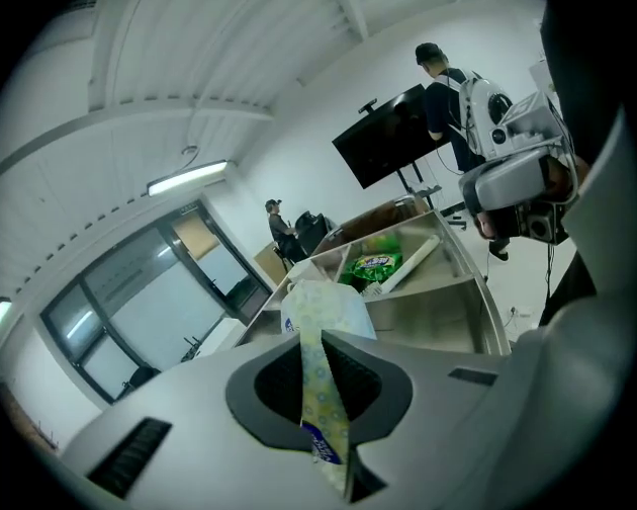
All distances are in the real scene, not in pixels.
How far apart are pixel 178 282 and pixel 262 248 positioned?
1692 millimetres

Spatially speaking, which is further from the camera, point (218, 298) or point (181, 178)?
point (218, 298)

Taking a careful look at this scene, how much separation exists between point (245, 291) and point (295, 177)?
240.0cm

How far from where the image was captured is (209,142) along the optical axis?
1.686 meters

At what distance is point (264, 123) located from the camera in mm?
2153

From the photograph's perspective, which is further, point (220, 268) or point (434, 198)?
point (220, 268)

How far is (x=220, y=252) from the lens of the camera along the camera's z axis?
104.40 inches

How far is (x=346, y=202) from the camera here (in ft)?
8.376

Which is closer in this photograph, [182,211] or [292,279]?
[292,279]

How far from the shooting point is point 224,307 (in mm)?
2425

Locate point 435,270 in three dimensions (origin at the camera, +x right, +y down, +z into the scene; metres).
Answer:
(0.244, 0.034, 0.275)

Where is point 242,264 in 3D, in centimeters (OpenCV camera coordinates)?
(-156.0, 20.3, 292.4)

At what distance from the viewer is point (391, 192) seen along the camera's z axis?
222.4cm

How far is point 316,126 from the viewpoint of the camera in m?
2.006

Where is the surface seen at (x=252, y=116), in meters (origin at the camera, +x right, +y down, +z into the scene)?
(-1.005, -2.105, 1.716)

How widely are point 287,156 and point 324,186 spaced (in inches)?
34.20

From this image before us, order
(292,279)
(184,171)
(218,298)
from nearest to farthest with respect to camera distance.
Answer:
(292,279) → (184,171) → (218,298)

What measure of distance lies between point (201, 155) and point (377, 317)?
119.73 inches

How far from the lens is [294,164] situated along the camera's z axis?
96.44 inches

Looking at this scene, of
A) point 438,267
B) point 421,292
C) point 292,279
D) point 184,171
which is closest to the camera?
point 421,292

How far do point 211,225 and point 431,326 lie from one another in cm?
339.2

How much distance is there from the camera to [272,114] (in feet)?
6.675

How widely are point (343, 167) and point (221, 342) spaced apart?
3.086m
